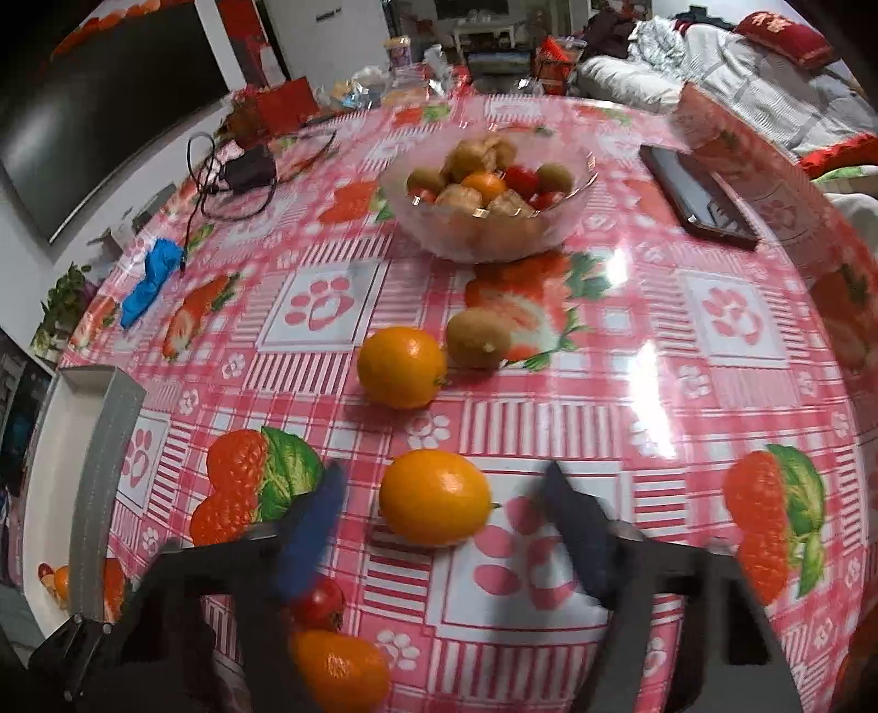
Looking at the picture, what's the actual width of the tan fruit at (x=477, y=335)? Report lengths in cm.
2.7
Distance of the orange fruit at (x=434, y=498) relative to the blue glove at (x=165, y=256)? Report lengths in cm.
37.9
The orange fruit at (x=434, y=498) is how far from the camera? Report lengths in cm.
9.7
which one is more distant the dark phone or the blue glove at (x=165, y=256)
blue glove
